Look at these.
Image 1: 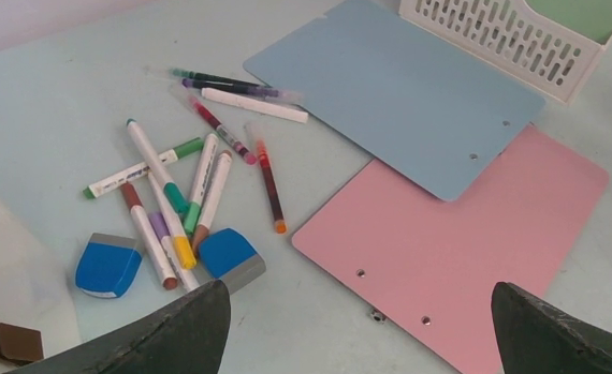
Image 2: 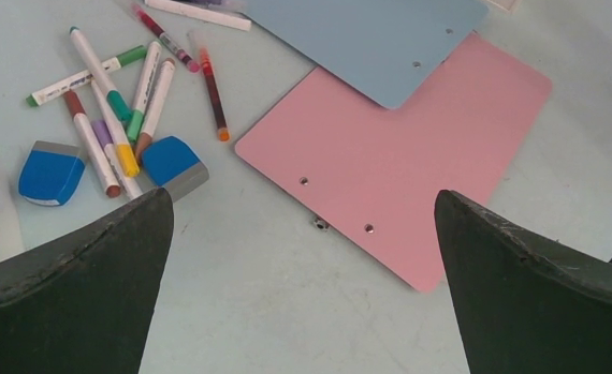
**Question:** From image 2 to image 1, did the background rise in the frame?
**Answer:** No

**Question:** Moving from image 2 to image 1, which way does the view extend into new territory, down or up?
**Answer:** Up

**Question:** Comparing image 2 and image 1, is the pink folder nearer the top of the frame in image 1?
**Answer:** No

